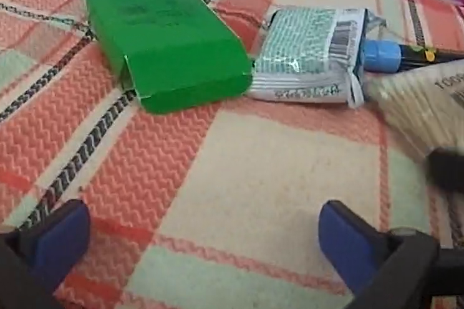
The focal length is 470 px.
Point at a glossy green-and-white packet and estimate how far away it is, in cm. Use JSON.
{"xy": [310, 55], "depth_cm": 21.2}
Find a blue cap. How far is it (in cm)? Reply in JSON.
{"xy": [381, 57], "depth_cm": 24.9}
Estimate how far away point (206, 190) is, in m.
0.170
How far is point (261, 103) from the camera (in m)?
0.218
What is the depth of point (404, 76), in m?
0.213
